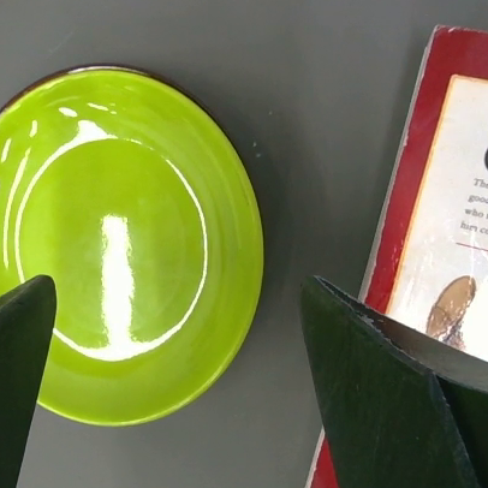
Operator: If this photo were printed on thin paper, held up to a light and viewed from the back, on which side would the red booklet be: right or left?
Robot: Left.
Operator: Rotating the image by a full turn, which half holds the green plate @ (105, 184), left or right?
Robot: Left.
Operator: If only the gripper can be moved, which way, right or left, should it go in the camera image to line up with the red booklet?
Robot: Right.
